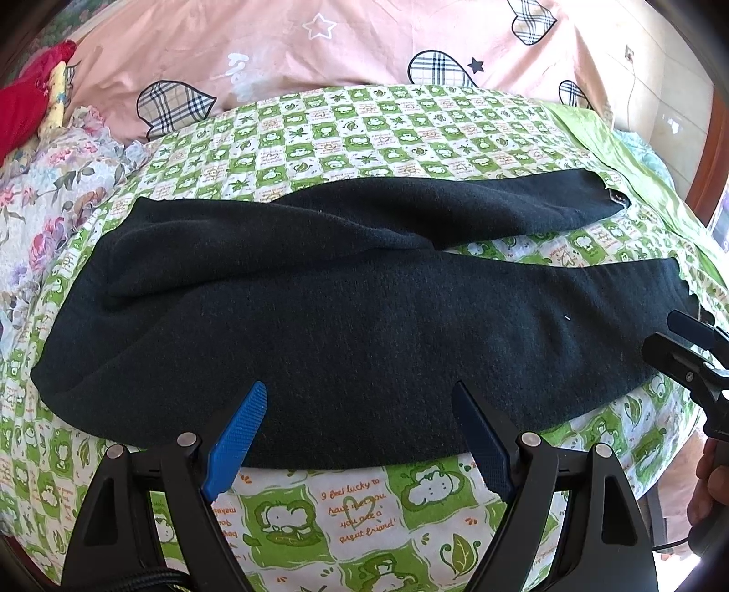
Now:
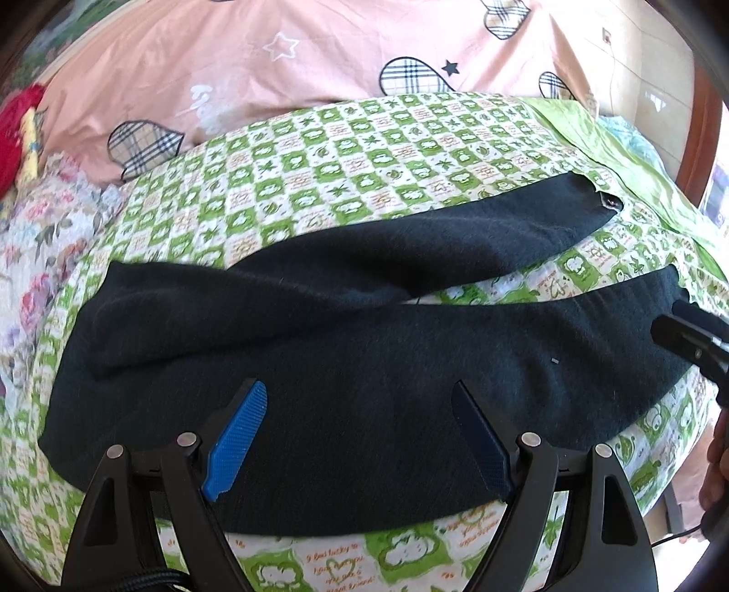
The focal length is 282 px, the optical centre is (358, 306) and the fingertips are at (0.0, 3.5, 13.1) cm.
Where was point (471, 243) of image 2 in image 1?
[493, 203]
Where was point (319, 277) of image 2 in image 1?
[353, 217]
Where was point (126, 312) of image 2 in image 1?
[151, 239]
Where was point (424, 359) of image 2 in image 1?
[448, 299]
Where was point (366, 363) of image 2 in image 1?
[395, 296]
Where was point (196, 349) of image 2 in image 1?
[222, 275]
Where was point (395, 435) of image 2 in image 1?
[422, 363]
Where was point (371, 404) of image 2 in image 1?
[398, 334]
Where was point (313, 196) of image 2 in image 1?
[343, 161]
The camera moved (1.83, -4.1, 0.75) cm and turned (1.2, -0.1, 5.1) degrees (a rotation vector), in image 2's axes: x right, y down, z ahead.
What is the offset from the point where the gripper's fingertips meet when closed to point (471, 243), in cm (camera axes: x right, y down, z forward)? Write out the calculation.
Match in image 1: (493, 203)
Lens distortion: too large to triangulate
Depth by eye ≈ 19.0 cm
Right of the camera ≈ 8.3 cm
Down from the camera ≈ -4.6 cm
From the fingertips = (right, down, depth) - fingertips = (8.3, -4.6, 19.0) - (0.0, 3.5, 13.1) = (8.3, -8.1, 5.9) cm
Between the fingers? no
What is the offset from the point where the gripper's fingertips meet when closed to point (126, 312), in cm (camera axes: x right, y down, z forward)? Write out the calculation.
Match in image 1: (151, 239)
Lens distortion: too large to triangulate
Depth by eye ≈ 17.9 cm
Right of the camera ≈ -19.6 cm
Down from the camera ≈ 0.5 cm
From the fingertips = (right, down, depth) - fingertips = (-19.6, 0.5, 17.9) - (0.0, 3.5, 13.1) = (-19.6, -3.0, 4.8) cm
Between the fingers? no
